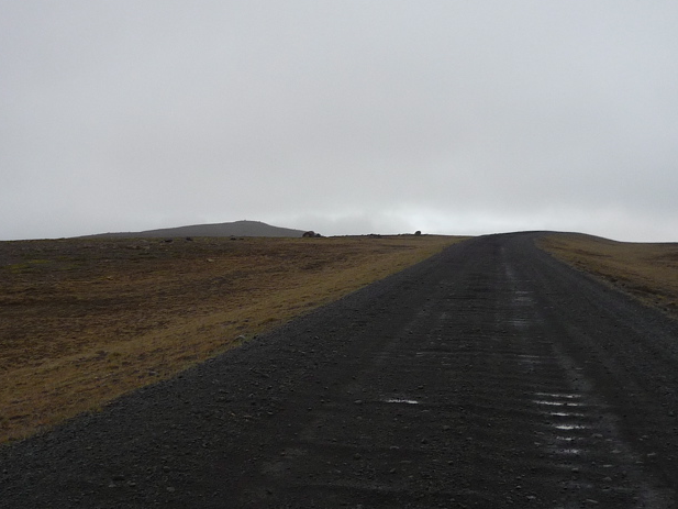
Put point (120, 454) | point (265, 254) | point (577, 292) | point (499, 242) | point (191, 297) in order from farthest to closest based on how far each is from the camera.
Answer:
point (499, 242)
point (265, 254)
point (191, 297)
point (577, 292)
point (120, 454)

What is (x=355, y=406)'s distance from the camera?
762 centimetres

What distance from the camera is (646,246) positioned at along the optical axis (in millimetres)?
76733

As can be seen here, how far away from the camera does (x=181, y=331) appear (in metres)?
16.6

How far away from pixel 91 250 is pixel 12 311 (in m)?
23.1

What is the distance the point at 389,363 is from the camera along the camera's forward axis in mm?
9892

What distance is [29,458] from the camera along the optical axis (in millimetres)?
5873

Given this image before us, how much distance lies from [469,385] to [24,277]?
3253 centimetres

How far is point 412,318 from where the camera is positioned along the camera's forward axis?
1438 cm

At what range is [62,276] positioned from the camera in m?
34.4

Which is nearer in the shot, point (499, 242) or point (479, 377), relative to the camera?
point (479, 377)

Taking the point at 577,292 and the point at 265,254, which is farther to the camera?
the point at 265,254

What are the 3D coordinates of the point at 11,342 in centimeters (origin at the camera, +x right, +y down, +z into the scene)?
(-1091, 295, 1768)

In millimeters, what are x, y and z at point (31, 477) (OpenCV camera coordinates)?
(-3055, 2221, 5309)

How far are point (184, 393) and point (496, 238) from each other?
62854mm

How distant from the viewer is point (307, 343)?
11.1m

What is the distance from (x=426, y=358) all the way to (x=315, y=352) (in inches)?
77.7

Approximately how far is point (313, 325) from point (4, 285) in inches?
991

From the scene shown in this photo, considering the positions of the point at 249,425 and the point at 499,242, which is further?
the point at 499,242

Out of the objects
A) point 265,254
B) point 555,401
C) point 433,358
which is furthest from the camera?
point 265,254

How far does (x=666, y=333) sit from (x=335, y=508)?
10.5m

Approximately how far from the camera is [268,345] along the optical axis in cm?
1096

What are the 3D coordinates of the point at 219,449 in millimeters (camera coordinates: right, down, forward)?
(-1313, 2112, 6036)
